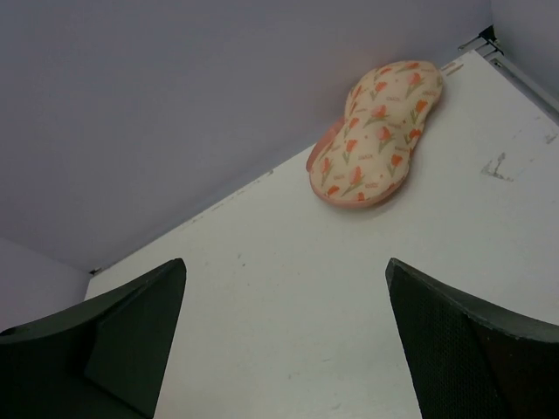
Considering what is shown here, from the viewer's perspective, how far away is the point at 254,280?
61.9 centimetres

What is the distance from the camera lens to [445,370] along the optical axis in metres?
0.09

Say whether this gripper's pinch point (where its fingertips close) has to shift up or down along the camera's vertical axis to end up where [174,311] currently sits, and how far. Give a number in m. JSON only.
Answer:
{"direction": "down", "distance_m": 0.020}

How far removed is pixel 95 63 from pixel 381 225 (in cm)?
55.5

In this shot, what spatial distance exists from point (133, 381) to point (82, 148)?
0.75 meters

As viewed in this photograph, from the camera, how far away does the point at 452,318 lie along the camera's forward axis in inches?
3.52

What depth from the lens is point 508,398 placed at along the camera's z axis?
2.65 inches

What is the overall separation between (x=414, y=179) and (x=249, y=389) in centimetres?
40.8

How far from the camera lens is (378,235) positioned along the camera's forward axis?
20.52 inches

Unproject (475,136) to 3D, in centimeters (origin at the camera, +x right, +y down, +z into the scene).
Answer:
(28.4, -11.8, 51.2)

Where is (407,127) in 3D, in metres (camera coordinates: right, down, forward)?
(0.196, -0.143, 0.554)

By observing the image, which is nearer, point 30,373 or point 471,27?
point 30,373

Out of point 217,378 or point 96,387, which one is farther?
point 217,378

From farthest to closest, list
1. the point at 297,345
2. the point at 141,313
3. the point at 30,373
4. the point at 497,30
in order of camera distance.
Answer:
the point at 497,30
the point at 297,345
the point at 141,313
the point at 30,373

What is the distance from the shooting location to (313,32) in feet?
1.95

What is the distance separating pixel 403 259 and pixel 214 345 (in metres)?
0.35

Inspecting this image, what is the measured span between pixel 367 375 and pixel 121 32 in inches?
25.05

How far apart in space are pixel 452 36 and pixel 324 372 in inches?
24.47

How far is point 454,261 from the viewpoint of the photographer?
1.429 feet

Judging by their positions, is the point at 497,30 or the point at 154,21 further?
the point at 497,30

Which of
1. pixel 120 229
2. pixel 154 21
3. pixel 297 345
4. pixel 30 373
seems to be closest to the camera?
pixel 30 373

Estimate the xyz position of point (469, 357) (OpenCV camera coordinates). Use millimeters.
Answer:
(44, 34, 81)

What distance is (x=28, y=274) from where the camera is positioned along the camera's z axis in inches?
35.66

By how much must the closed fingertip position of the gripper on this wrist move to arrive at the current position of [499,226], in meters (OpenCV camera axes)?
(0.267, -0.004, 0.277)

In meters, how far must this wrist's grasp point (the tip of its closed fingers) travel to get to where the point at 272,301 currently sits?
0.44

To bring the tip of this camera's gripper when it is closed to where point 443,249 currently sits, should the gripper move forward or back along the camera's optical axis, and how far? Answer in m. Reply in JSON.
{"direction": "forward", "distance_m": 0.303}

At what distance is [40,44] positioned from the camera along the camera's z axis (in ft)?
1.82
